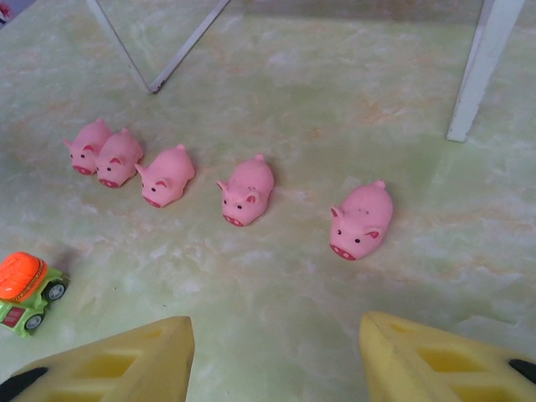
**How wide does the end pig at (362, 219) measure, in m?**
0.045 meters

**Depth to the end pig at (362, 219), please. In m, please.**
0.187 meters

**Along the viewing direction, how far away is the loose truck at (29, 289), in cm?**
21.0 centimeters

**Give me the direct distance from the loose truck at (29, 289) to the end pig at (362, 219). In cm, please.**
21.6 centimeters

